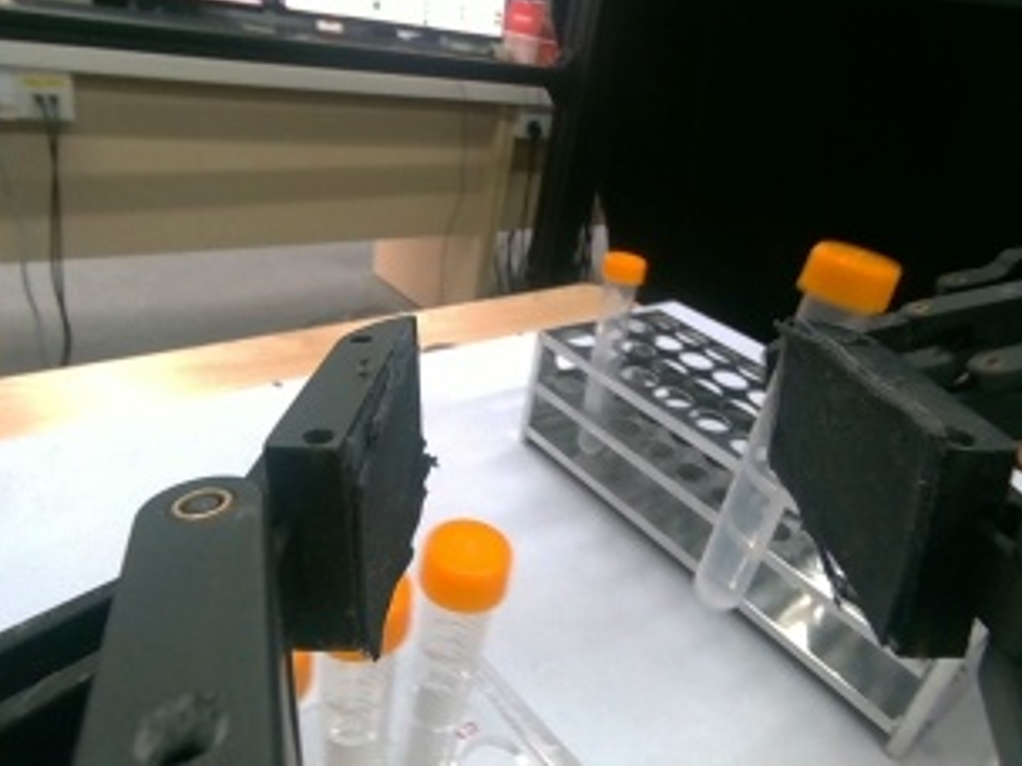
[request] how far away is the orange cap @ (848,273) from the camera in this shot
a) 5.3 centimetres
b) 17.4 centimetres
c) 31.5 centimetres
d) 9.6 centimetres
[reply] b) 17.4 centimetres
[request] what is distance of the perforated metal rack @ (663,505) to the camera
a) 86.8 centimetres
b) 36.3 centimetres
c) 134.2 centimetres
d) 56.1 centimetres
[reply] b) 36.3 centimetres
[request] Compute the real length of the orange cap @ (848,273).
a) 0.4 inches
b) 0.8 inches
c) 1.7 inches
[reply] b) 0.8 inches
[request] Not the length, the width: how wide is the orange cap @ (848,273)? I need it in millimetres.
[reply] 14 millimetres
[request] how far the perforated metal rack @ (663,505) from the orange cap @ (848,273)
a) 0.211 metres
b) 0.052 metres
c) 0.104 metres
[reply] a) 0.211 metres
